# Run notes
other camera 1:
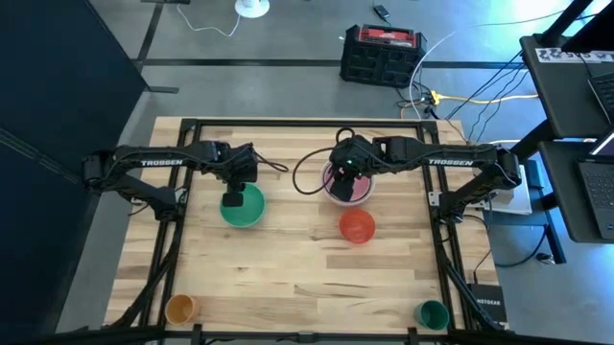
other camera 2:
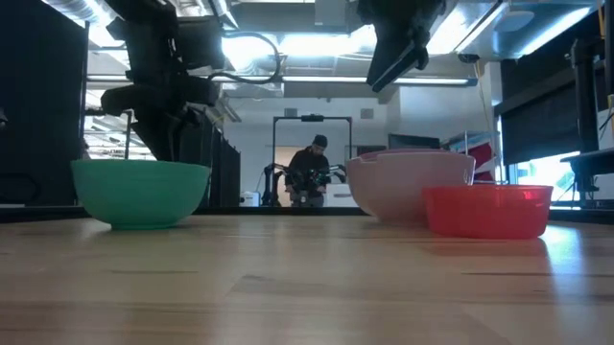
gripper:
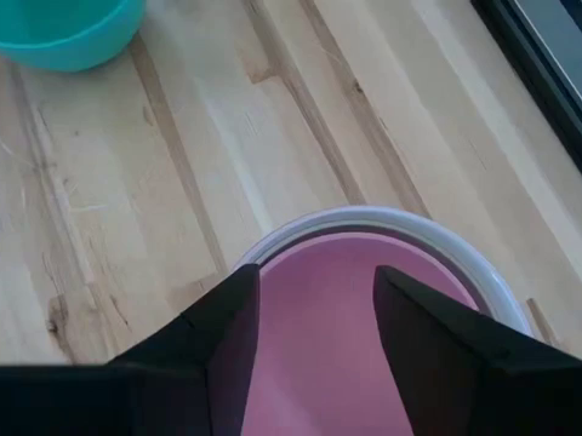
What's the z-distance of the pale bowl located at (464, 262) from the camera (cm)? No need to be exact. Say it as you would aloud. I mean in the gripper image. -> twenty-three centimetres
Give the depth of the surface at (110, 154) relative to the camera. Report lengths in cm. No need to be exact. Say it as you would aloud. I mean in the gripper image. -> thirty-two centimetres
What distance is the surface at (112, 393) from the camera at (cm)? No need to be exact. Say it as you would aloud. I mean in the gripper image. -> three centimetres
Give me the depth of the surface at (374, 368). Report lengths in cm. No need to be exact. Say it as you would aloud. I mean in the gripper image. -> twenty-four centimetres
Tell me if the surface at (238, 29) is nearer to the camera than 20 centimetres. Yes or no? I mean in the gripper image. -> no
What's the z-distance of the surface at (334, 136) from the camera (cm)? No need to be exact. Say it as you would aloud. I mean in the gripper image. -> thirty-four centimetres
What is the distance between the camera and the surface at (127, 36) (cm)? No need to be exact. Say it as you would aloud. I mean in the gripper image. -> thirty-two centimetres
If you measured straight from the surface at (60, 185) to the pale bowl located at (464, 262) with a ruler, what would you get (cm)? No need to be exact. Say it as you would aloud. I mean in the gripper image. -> thirty centimetres
